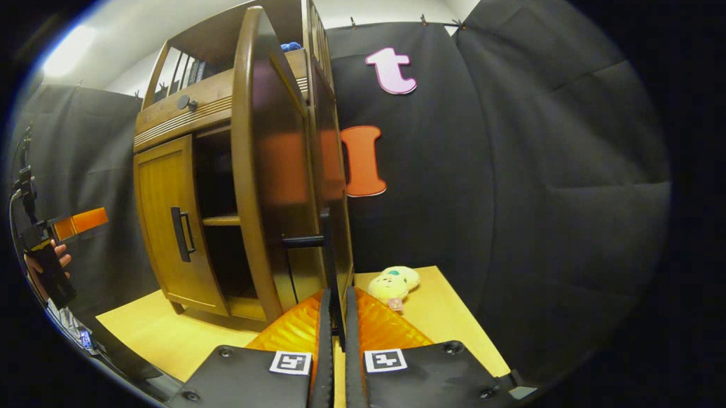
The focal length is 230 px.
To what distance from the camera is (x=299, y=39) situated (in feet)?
1.22

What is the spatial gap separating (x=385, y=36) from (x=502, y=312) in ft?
3.25

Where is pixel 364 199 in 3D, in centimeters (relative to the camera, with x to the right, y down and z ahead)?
(0.3, -1.3, 53.6)

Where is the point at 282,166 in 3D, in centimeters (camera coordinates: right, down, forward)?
(-5.4, -2.8, 14.2)

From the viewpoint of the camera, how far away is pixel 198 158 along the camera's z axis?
24.7 cm

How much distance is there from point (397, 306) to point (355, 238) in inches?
9.91

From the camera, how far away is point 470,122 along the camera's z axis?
519 millimetres

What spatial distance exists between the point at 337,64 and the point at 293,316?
0.64 meters

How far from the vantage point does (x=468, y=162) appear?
0.53 m

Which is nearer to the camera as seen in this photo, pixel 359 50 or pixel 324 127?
pixel 324 127

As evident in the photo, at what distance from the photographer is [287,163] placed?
152 millimetres

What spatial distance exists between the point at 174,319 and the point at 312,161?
43.3 cm

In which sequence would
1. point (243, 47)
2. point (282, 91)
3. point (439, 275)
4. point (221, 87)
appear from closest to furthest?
point (243, 47)
point (282, 91)
point (221, 87)
point (439, 275)

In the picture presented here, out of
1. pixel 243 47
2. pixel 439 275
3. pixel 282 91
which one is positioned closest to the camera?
pixel 243 47

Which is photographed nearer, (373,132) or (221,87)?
(221,87)

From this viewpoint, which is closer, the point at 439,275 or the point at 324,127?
the point at 324,127

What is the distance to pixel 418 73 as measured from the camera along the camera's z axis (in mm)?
504

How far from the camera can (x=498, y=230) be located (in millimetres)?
525

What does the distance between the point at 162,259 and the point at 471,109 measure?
2.630 ft

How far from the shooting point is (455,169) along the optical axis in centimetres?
53.2

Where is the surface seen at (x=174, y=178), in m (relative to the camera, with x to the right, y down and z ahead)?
(-0.270, -0.039, 0.237)

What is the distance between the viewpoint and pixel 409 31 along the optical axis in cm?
49.7

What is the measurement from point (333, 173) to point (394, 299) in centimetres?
25.3
